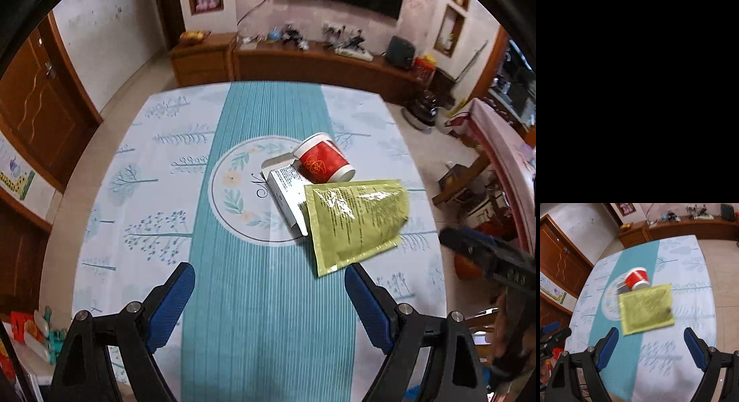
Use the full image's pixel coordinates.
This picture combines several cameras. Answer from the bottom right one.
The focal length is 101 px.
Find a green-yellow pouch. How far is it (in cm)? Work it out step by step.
Location: (646, 308)
Opposite edges: (642, 289), (651, 330)
Size in the image = √((651 − 642)² + (330 − 289)²) = 42 px
True size ≈ 10.7 cm
Depth = focal length × true size / size in the image = 101 × 10.7 / 42 = 25.7 cm
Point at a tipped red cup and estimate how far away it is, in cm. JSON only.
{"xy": [637, 278], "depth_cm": 28.1}
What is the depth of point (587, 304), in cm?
42.2
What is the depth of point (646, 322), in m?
0.244
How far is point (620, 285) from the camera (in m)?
0.346
